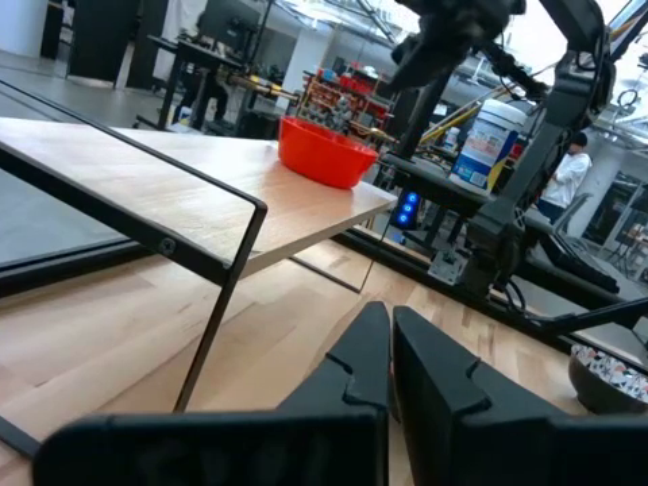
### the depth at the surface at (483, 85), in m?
3.17

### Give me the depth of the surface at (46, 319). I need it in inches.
15

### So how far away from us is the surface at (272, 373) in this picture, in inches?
16

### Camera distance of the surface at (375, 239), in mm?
825

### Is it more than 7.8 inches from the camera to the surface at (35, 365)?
yes

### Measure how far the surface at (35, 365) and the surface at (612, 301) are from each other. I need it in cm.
79

